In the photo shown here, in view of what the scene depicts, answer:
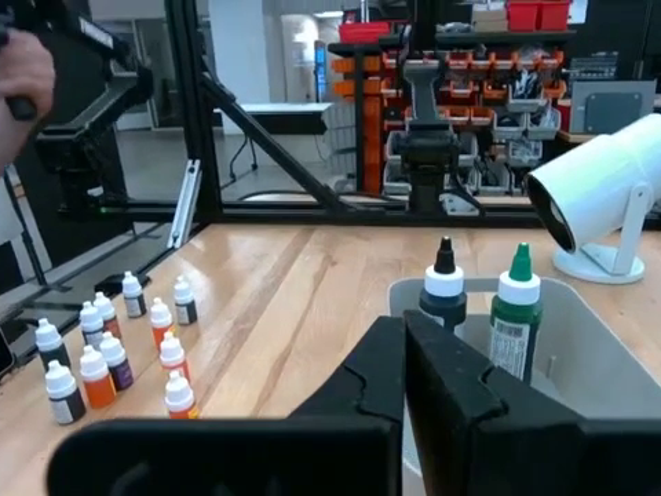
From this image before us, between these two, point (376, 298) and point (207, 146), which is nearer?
point (376, 298)

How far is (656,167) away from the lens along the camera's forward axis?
0.447m

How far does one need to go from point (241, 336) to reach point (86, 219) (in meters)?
0.525

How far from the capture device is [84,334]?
415mm

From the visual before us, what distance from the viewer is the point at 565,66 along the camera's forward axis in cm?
200.1

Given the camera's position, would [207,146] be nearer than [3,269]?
Yes

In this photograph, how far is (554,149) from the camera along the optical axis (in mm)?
2081

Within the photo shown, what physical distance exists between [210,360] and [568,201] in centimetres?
39.5

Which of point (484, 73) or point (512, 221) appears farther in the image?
point (484, 73)

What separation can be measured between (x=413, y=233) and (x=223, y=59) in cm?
456.3

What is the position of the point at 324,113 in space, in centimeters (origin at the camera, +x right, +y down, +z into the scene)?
(-3.4, -81.7, 272.6)

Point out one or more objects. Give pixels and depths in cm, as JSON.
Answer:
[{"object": "white lamp", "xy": [612, 175], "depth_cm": 45.4}]

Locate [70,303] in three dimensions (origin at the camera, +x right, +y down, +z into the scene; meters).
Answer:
(-1.298, 0.280, 2.309)

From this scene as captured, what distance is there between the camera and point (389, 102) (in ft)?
7.802

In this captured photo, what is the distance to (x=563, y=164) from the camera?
48.3cm

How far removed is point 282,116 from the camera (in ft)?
11.988

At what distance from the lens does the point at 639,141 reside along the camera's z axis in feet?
1.496

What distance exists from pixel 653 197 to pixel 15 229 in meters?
2.733
